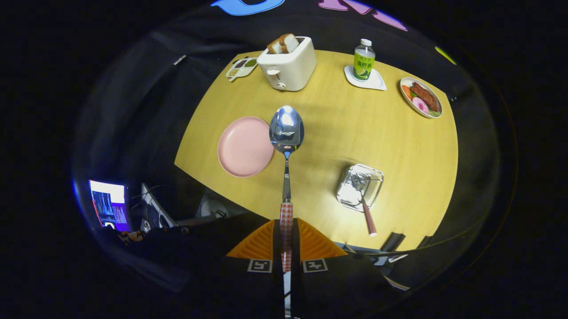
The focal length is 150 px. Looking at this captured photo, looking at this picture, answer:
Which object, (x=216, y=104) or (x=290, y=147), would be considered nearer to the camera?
(x=290, y=147)

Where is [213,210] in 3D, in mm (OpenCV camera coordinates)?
(-810, 567, 1386)

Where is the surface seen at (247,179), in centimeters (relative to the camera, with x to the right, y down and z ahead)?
(-12.6, 5.0, 44.5)

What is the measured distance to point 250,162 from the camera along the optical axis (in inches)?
17.59

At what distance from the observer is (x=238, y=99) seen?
1.686ft

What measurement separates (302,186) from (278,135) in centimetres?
25.6

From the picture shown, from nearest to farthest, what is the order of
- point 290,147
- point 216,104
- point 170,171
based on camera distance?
point 290,147
point 216,104
point 170,171

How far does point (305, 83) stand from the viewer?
0.407m

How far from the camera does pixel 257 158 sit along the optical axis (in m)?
0.441

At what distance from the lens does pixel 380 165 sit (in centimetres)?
33.9

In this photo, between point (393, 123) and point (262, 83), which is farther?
point (262, 83)

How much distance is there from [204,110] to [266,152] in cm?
43.5

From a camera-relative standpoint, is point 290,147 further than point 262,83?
No

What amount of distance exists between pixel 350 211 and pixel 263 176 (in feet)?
0.901

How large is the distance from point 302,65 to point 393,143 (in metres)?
0.371

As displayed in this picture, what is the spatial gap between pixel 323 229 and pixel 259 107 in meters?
0.493

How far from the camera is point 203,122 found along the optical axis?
552 millimetres

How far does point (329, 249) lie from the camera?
3.20 inches

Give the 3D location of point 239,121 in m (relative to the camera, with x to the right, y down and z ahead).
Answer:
(-0.166, -0.176, 0.465)

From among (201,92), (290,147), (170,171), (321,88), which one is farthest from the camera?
(170,171)

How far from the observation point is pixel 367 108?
368 mm

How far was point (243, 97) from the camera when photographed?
0.508 m

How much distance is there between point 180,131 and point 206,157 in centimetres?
69.2
